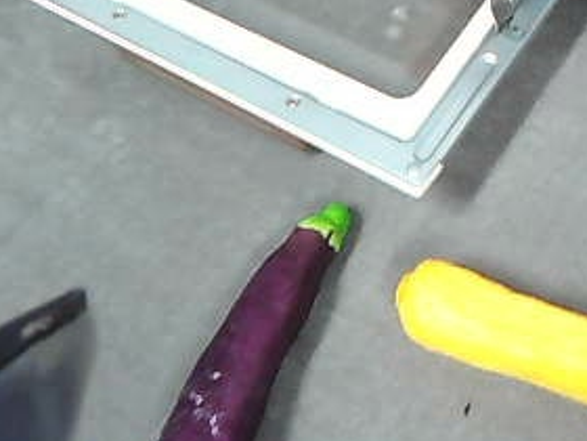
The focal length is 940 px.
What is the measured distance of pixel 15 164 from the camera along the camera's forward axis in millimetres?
545

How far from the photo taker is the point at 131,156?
1.747ft

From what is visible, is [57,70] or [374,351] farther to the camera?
[57,70]

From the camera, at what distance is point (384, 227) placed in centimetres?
48.0

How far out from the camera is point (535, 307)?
407 millimetres

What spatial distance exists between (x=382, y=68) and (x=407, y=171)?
100mm

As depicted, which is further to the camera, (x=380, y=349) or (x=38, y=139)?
(x=38, y=139)

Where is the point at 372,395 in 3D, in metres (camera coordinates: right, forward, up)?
(0.036, 0.440, -0.080)

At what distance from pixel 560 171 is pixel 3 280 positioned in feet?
0.951

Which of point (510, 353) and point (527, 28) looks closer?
point (510, 353)

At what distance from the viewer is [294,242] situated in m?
0.458

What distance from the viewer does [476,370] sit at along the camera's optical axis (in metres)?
0.435

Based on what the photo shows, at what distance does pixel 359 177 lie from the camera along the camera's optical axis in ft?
1.634

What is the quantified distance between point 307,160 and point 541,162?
12.5cm

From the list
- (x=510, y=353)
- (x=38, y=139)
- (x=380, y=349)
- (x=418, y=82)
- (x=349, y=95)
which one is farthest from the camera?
(x=38, y=139)

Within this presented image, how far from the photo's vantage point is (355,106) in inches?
18.69

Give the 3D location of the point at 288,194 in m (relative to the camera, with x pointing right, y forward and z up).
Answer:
(-0.003, 0.502, 0.014)

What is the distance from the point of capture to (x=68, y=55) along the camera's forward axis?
1.889ft

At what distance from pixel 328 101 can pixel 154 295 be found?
0.129 meters

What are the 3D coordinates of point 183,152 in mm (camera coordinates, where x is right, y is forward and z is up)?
(-60, 527, 38)

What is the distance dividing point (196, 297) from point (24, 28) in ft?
0.725

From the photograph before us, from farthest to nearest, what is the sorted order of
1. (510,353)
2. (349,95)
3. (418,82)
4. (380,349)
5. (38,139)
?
1. (38,139)
2. (418,82)
3. (349,95)
4. (380,349)
5. (510,353)

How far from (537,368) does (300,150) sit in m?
0.182
